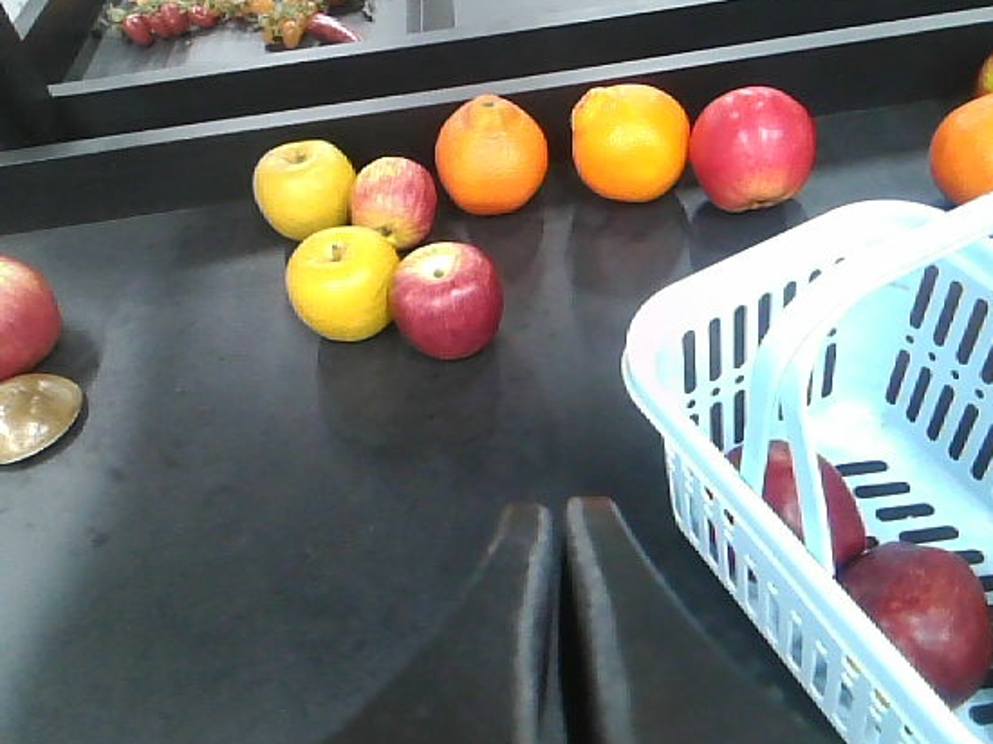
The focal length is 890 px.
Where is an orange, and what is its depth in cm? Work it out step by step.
Position in the image: (632, 129)
Opposite edges: (630, 83), (630, 201)
Apparent span = 201 - 83 = 118 px
True span ≈ 8.9 cm
Distance from the camera = focal length · true span / apparent span = 890 · 8.9 / 118 = 67.1 cm
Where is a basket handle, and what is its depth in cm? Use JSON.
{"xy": [791, 345], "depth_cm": 30.1}
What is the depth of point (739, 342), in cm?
49.0
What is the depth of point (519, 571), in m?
0.095
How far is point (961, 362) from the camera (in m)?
0.478
